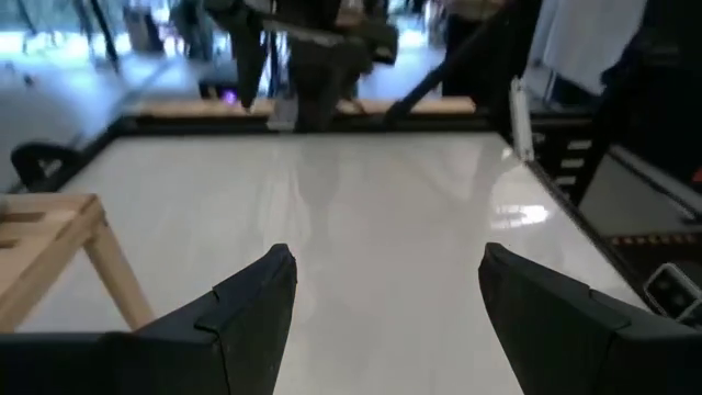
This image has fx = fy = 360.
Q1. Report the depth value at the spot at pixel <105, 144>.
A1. 71.9cm.

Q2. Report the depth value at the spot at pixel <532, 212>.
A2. 54.9cm.

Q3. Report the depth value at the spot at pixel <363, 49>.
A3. 31.9cm.

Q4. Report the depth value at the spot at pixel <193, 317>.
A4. 6.3cm.

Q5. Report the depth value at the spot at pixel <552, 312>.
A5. 7.2cm.

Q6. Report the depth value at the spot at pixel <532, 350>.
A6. 7.9cm.

